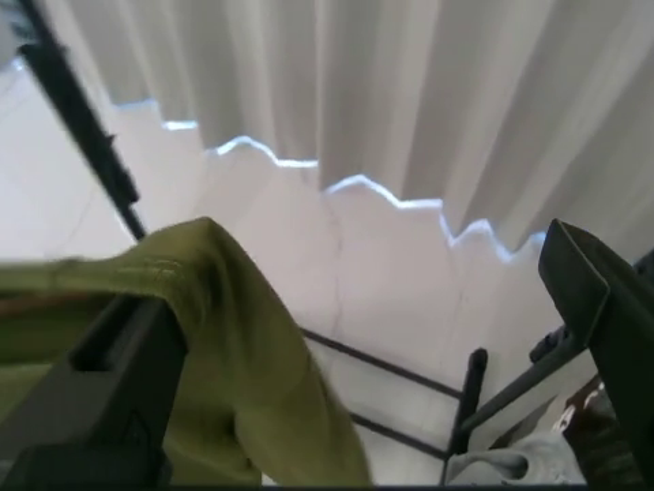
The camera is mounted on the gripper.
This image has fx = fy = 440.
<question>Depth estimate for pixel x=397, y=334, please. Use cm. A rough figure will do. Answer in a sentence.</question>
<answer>The camera is separated from pixel x=397, y=334 by 111 cm.</answer>
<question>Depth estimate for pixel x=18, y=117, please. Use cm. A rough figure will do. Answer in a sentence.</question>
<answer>The camera is separated from pixel x=18, y=117 by 150 cm.</answer>
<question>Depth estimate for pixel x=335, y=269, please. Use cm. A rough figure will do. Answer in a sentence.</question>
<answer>The camera is separated from pixel x=335, y=269 by 121 cm.</answer>
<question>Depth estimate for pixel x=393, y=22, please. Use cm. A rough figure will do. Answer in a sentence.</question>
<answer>The camera is separated from pixel x=393, y=22 by 94 cm.</answer>
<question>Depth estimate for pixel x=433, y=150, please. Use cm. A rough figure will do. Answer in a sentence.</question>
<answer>The camera is separated from pixel x=433, y=150 by 115 cm.</answer>
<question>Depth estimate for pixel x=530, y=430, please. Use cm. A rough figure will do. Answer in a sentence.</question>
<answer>The camera is separated from pixel x=530, y=430 by 69 cm.</answer>
